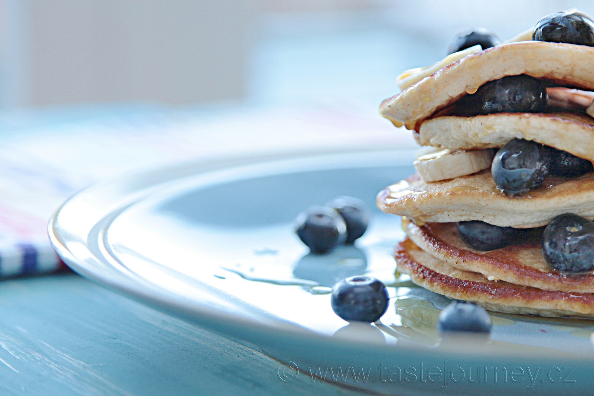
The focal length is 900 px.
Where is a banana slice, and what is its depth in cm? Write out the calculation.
Pixel: (453, 163)
Edges: (416, 169), (494, 155)
Size in the image = sqrt((494 - 416)^2 + (169 - 155)^2) = 79 px
Physical size: about 2.1 cm
Distance = focal length * physical size / size in the image = 900 * 2.1 / 79 = 23.9 cm
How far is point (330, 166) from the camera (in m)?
0.331
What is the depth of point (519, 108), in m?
0.222
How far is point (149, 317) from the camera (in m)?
0.227
